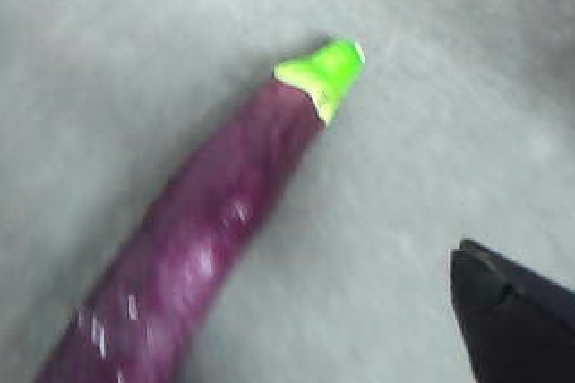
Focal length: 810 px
[INFO] sideways offset of the eggplant seen at (169, 294) from fingertips (mm; positive means right): -4
[INFO] end effector approach offset of the eggplant seen at (169, 294) (mm): 92
[INFO] Image vertical correction to aim the fingers at the eggplant seen at (169, 294): down
